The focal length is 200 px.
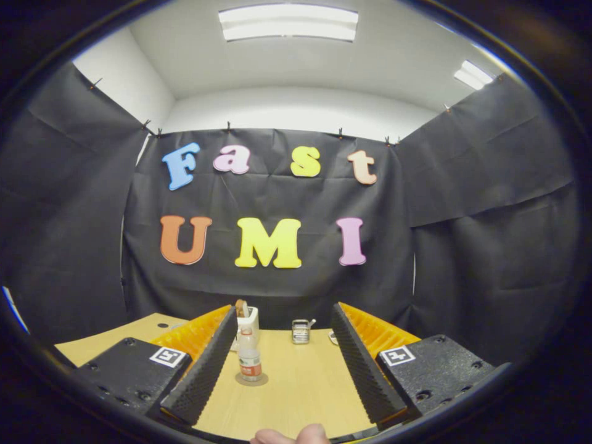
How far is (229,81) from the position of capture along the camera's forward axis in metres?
1.841

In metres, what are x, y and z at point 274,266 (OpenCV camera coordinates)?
(-0.107, 0.257, 1.002)

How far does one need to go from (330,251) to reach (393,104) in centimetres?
245.4

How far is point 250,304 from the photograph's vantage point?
92.2 cm

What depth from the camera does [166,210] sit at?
105.2cm

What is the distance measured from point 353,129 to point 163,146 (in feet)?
4.930

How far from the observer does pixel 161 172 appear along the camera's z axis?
1135 mm

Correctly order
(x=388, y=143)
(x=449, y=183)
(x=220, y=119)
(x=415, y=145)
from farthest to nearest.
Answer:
(x=220, y=119) > (x=388, y=143) > (x=415, y=145) > (x=449, y=183)

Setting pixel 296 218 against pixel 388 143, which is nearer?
pixel 296 218

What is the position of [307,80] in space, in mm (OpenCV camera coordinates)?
(178, -2034, 1921)

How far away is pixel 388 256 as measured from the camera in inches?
42.59

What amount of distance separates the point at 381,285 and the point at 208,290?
94.5 cm

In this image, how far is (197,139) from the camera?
124.7 cm

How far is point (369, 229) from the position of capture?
3.668ft

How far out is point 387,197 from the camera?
1222 millimetres

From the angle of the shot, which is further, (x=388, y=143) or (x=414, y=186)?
(x=388, y=143)

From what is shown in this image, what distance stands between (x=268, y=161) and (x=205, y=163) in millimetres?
418

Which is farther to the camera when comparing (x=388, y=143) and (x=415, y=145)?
(x=388, y=143)

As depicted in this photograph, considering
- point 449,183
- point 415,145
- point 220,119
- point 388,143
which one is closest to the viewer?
point 449,183

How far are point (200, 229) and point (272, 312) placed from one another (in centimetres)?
64.8

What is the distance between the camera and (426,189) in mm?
1065

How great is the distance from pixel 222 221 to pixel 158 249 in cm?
43.9

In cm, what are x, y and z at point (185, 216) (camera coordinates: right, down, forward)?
(-64.1, -4.5, 105.2)
